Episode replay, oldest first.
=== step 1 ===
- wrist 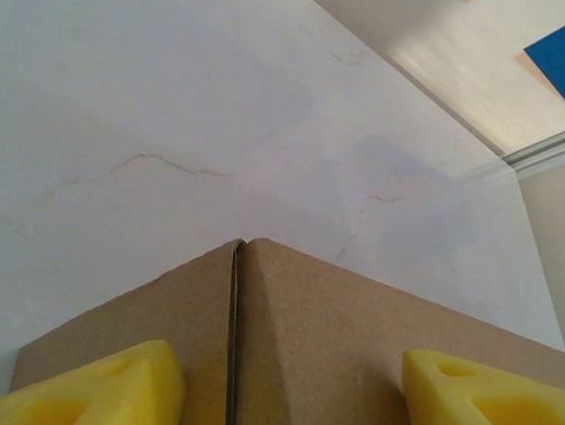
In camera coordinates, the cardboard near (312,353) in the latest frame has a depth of 0.085 m.
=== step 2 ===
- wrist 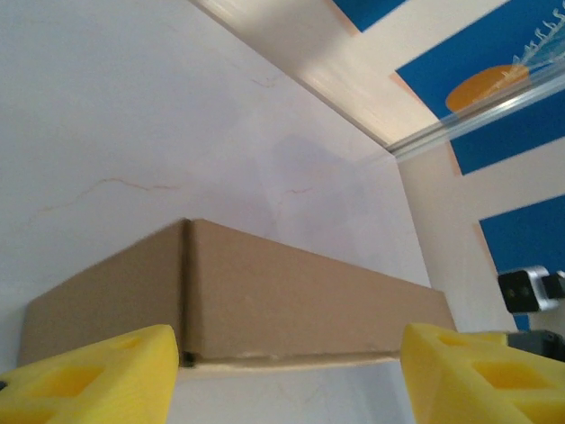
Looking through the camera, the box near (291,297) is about 0.153 m away.
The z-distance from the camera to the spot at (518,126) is 0.760 m.
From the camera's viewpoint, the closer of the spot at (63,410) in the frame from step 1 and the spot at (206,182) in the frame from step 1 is the spot at (63,410) in the frame from step 1.
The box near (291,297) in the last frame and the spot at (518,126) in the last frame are 0.821 m apart.
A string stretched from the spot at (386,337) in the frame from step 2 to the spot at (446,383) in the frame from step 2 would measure 0.139 m.
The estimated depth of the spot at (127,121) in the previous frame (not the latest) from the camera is 0.275 m.
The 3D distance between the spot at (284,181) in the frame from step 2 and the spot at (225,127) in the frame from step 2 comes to 0.108 m.
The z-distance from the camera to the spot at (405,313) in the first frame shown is 0.118 m.
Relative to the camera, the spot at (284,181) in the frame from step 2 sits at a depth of 0.480 m.
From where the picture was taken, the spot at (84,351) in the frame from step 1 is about 0.139 m away.
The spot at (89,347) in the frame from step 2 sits 0.079 m from the camera.
